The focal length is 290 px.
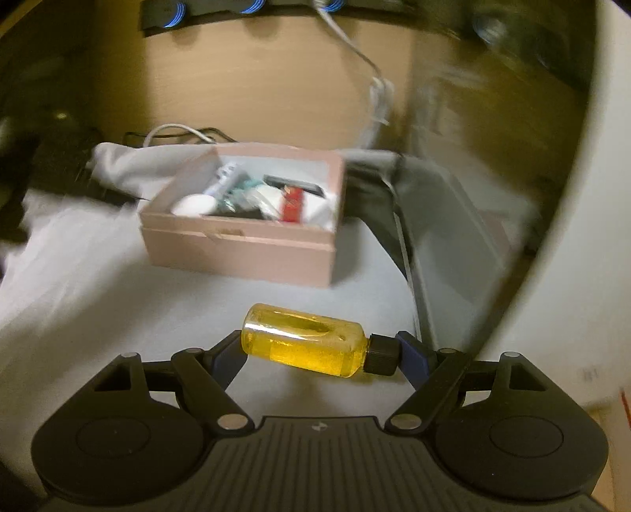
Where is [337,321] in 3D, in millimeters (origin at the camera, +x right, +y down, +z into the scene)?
(8, 24, 132)

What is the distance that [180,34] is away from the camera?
368mm

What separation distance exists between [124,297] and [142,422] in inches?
10.21

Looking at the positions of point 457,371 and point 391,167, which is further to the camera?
point 391,167

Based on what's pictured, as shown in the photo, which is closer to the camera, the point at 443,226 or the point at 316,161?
the point at 443,226

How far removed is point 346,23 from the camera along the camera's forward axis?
1.145 ft

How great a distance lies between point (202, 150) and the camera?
44.2 cm

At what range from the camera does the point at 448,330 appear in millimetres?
172

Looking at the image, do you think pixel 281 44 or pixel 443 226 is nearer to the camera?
pixel 443 226

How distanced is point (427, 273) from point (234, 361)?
0.588 feet

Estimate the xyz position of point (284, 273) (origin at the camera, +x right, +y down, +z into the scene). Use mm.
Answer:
(-33, 5, 277)

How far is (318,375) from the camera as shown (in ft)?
0.688

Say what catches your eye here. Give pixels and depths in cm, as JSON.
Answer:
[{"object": "bottle", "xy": [305, 347], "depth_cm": 12.3}, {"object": "red lighter", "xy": [293, 205], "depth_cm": 34.6}]

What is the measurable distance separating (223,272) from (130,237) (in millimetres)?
170

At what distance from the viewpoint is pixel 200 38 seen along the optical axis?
0.376 m

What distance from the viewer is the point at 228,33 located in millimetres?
372

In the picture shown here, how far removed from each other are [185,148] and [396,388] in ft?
1.534

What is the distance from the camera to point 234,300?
0.869 feet
